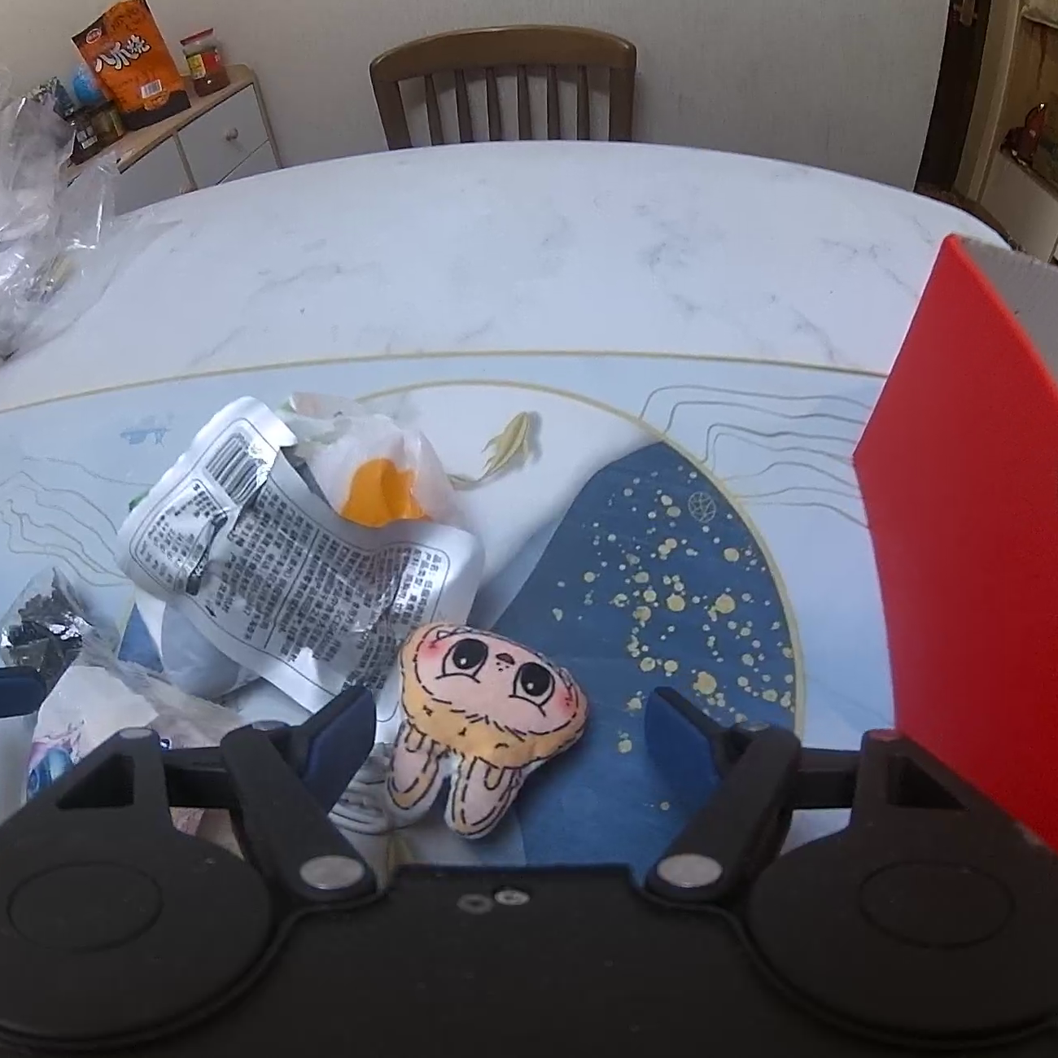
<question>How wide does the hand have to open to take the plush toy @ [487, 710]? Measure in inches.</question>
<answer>about 1.6 inches</answer>
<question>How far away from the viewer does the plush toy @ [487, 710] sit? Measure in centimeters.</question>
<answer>about 15.0 centimeters</answer>
